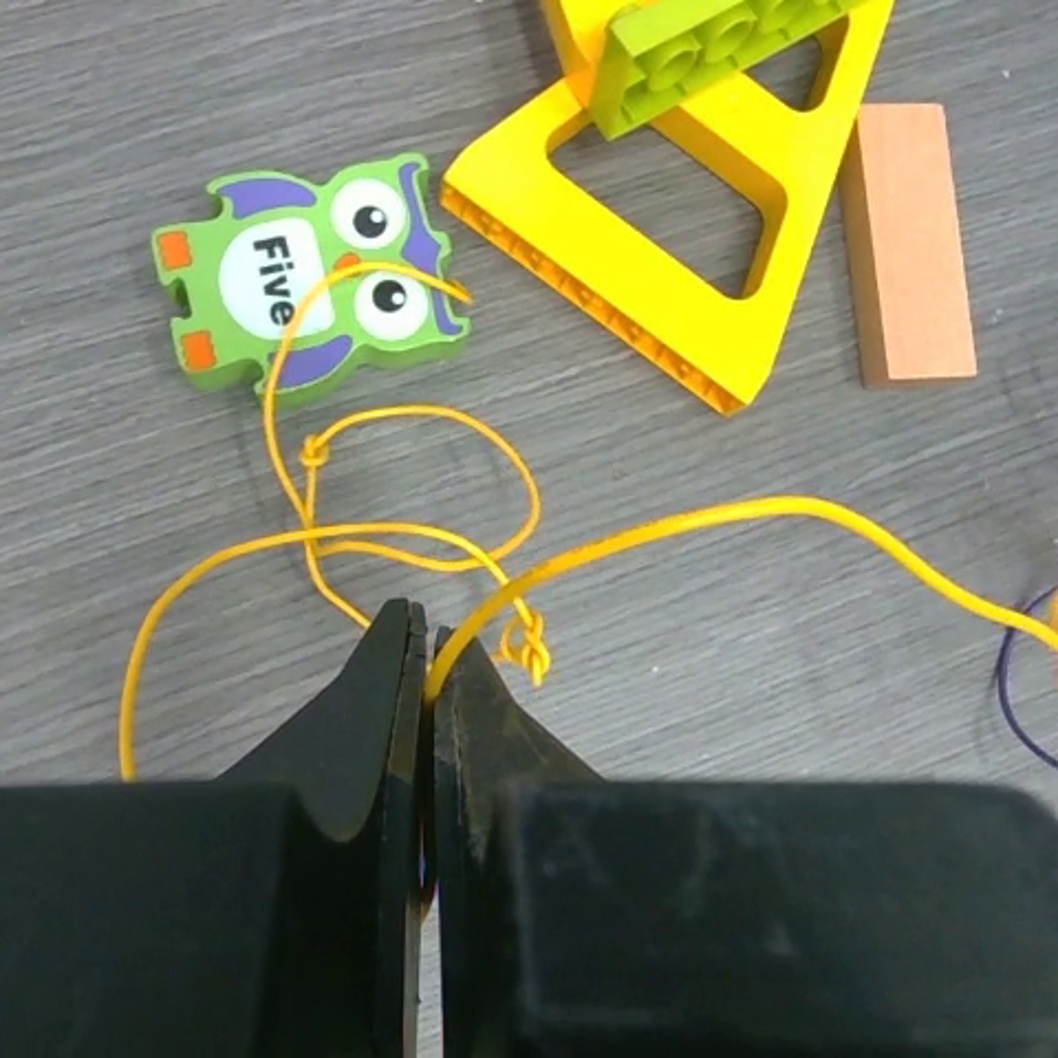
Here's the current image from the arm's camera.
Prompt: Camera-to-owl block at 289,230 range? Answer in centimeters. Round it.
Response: 23

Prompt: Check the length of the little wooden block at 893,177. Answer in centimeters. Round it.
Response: 8

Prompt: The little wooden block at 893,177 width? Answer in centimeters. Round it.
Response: 3

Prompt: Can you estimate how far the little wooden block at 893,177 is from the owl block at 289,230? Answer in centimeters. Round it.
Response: 16

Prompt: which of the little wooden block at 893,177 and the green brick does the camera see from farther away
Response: little wooden block

